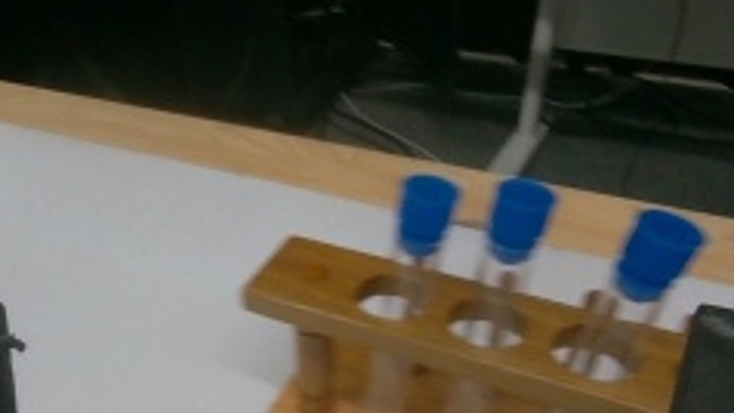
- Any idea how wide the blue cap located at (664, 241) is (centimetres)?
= 1.3
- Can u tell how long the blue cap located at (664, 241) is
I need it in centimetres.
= 2.2
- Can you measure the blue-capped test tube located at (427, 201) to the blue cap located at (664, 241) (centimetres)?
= 5.7
